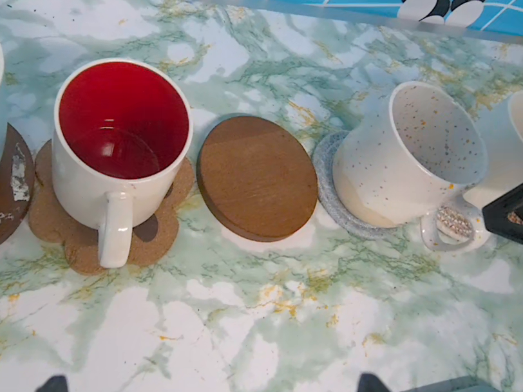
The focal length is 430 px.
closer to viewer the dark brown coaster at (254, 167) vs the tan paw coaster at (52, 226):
the tan paw coaster
